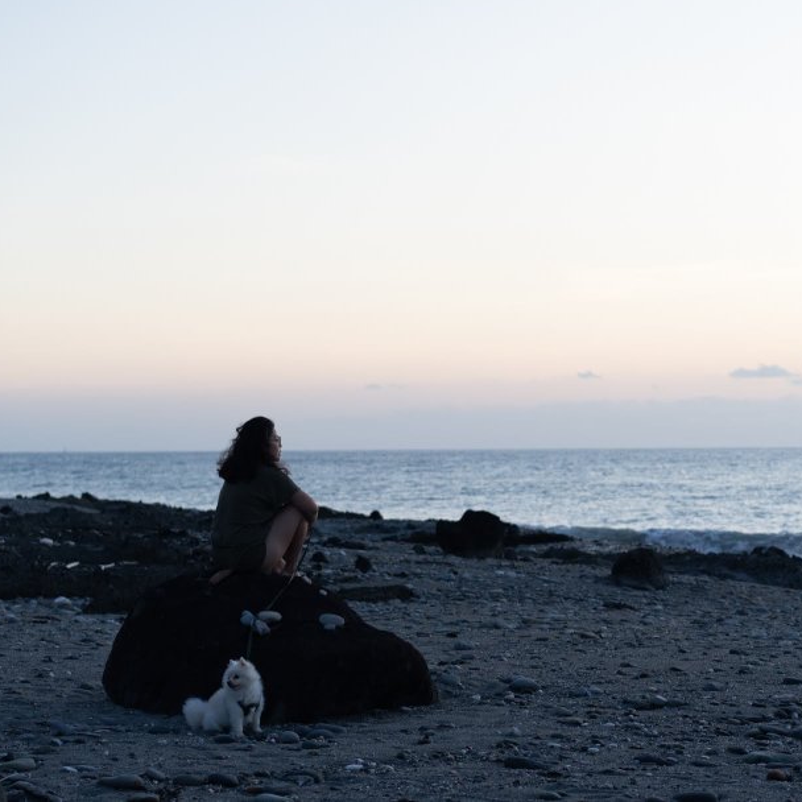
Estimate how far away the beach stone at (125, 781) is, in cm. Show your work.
Edge pixels: (97, 783), (145, 783)
Actual size ~ 25.2 cm
Size in pixels = 145 - 97 = 48 px
Focal length ~ 1330 px
Distance = focal length * actual size / size in pixels = 1330 * 25.2 / 48 = 698.2 cm
